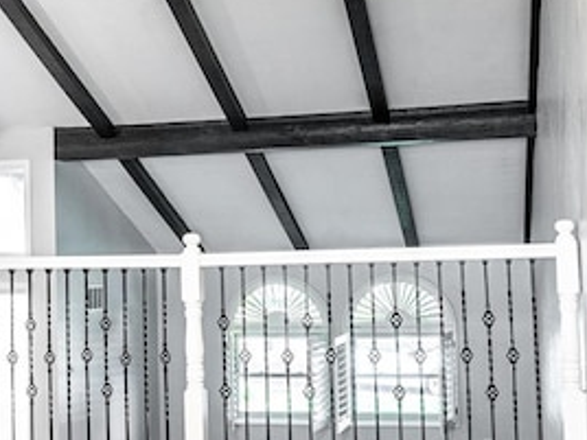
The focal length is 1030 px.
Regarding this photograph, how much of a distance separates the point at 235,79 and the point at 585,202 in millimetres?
3582

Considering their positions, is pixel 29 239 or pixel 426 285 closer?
pixel 29 239

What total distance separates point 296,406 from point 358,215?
2526mm

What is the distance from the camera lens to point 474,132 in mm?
7486

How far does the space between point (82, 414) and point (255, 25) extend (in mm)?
4367

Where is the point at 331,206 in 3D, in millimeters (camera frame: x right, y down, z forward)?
(338, -121, 9317)

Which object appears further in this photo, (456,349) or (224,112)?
(456,349)

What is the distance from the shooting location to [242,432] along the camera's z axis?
10999 millimetres

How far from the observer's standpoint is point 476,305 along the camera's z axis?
10.7 metres

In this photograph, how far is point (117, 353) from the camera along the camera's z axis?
10032 millimetres

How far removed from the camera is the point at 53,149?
8.19 m

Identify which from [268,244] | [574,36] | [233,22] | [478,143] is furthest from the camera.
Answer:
[268,244]

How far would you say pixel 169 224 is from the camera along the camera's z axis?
970 centimetres

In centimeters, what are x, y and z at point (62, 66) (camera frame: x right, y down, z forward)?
(-159, -106, 699)

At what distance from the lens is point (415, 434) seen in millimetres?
10713

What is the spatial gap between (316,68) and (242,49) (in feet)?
1.82

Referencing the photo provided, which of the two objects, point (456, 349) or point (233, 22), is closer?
point (233, 22)

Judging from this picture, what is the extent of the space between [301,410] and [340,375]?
1.82 feet

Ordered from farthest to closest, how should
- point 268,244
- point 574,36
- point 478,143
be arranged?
point 268,244, point 478,143, point 574,36

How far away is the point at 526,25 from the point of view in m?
6.59

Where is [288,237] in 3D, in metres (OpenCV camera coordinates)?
(-0.06, 0.16, 9.80)

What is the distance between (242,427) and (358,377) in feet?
4.33

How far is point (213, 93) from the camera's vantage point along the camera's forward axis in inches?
287
